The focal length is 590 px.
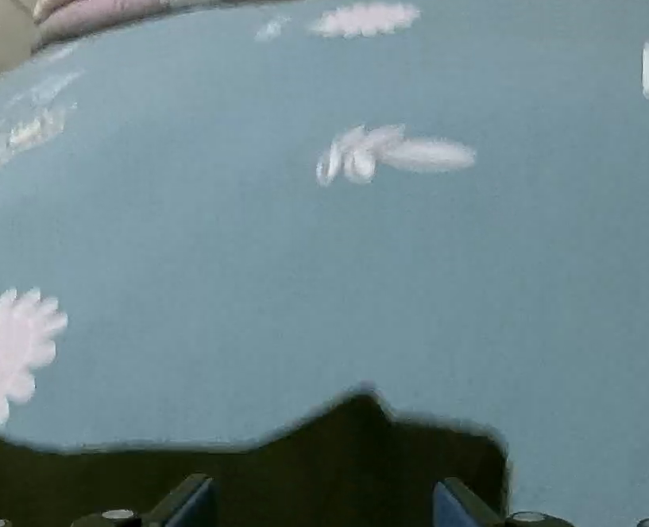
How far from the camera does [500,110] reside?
1.365ft

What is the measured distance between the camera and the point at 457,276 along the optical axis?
279 millimetres

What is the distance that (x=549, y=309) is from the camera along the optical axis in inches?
9.77

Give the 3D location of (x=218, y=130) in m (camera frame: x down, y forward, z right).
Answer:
(-0.116, 0.499, -0.090)

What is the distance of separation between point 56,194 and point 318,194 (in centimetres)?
26.3

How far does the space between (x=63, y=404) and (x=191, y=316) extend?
0.081 m

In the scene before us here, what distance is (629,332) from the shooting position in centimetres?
22.7

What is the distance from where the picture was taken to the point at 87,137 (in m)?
0.593

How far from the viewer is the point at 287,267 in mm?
316

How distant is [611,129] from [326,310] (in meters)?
0.240

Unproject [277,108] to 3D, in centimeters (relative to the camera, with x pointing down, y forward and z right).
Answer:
(-13.7, 51.0, -4.1)

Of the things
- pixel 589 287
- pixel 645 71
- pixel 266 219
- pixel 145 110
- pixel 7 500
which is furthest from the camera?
pixel 145 110

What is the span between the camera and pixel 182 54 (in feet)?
2.568

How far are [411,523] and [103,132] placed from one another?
55.0 cm

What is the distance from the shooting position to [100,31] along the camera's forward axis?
1264 millimetres

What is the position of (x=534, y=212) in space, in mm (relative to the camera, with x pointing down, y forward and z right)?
(-30, 307, 112)

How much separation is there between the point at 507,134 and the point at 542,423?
237mm

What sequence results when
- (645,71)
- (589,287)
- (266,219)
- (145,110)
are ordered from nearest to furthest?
(589,287) → (266,219) → (645,71) → (145,110)

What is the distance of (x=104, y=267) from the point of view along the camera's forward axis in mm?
366

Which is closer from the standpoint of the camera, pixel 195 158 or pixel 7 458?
pixel 7 458

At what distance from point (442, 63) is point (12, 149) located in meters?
0.512

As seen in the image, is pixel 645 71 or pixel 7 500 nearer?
pixel 7 500

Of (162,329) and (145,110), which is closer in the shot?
(162,329)
